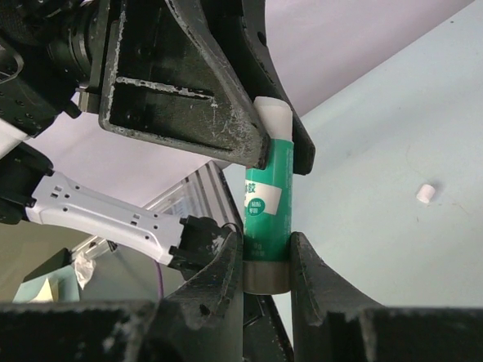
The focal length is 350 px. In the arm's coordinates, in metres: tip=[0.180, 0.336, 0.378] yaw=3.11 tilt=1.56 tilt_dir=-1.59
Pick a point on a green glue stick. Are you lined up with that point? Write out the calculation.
Green glue stick: pixel (268, 183)
Going straight down, the gripper lands at: (268, 238)
Offset right in the image: about 0.012 m
Offset up in the image: about 0.008 m
Image right, in the arm's axes = (cos(yaw), sin(yaw)) = (cos(3.11), sin(3.11)) = (-1.000, 0.032)
Image up, in the arm's axes = (-sin(yaw), cos(yaw)) = (-0.032, -1.000)
Move = offset right * image right + offset up * image up = 0.012 * (-1.000, 0.032) + 0.008 * (-0.032, -1.000) = (-0.012, -0.008) m
New position = tip + move = (0.180, 0.336) + (-0.012, -0.008) = (0.168, 0.328) m
Length of the move = sqrt((-0.012)^2 + (-0.008)^2) = 0.014 m
Lined up (within 0.02 m)? 0.014 < 0.02, so yes
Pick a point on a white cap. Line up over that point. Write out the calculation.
White cap: pixel (275, 113)
Going straight down, the gripper lands at: (268, 238)
Offset right in the image: about 0.021 m
Offset up in the image: about 0.031 m
Image right, in the arm's axes = (cos(yaw), sin(yaw)) = (cos(3.11), sin(3.11)) = (-1.000, 0.032)
Image up, in the arm's axes = (-sin(yaw), cos(yaw)) = (-0.032, -1.000)
Move = offset right * image right + offset up * image up = 0.021 * (-1.000, 0.032) + 0.031 * (-0.032, -1.000) = (-0.022, -0.030) m
New position = tip + move = (0.180, 0.336) + (-0.022, -0.030) = (0.158, 0.306) m
Length of the move = sqrt((-0.022)^2 + (-0.030)^2) = 0.037 m
Lined up before the move (within 0.02 m)? 0.037 >= 0.02, so no
